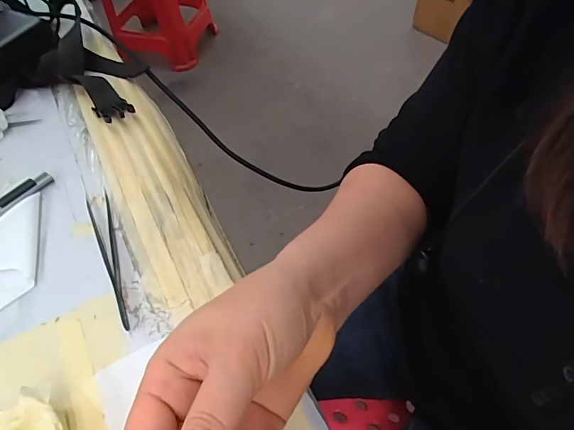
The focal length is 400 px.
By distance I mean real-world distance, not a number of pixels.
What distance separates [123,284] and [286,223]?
1.025m

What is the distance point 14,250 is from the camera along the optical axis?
30.1 cm

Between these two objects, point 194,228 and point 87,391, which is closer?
point 87,391

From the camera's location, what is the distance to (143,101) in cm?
40.1

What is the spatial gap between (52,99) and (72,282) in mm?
229

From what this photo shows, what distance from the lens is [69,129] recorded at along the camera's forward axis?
1.266ft

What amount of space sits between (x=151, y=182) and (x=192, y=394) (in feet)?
0.660

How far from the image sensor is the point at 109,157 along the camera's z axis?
349 millimetres

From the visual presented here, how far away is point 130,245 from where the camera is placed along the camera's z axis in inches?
11.91

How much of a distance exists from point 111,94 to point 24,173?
10.5 centimetres

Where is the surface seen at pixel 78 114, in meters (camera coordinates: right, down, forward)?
(-0.207, -0.100, 0.398)

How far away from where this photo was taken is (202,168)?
4.742ft

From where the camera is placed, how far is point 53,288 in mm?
286

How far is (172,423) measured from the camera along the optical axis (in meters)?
0.167

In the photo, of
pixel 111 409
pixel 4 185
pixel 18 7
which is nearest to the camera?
pixel 111 409

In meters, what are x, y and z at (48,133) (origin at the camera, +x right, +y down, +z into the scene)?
(-0.228, -0.078, 0.383)

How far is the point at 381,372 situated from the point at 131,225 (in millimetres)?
302

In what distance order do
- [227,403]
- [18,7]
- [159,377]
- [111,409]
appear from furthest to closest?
[18,7] > [111,409] > [159,377] > [227,403]

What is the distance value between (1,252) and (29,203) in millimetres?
48

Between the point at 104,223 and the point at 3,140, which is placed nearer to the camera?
the point at 104,223

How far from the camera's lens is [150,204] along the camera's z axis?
32.0 centimetres

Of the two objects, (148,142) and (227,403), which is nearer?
(227,403)

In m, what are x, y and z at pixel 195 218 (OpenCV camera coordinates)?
(-0.073, 0.003, 0.318)
